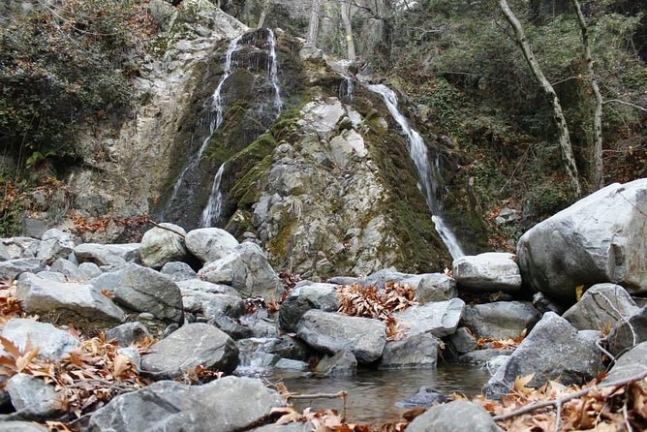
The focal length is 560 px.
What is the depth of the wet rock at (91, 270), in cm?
803.1
